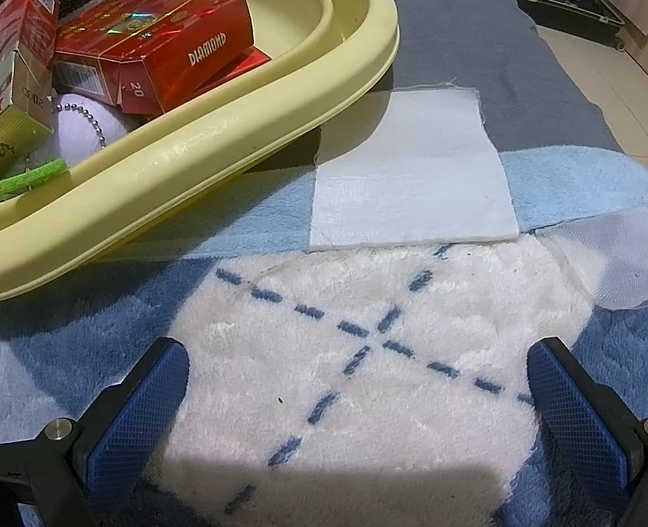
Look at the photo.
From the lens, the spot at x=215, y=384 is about 4.3 inches away.
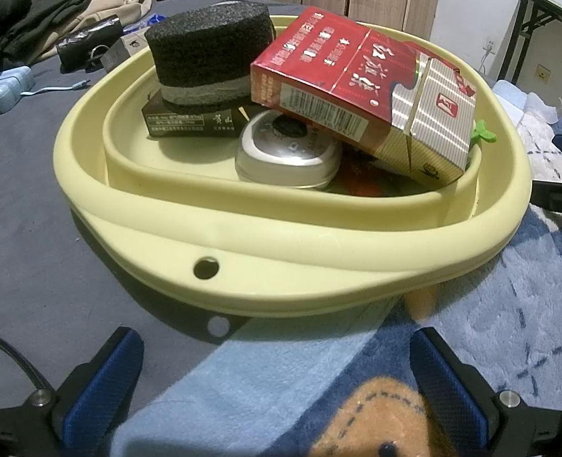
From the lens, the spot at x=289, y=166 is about 4.8 inches away.
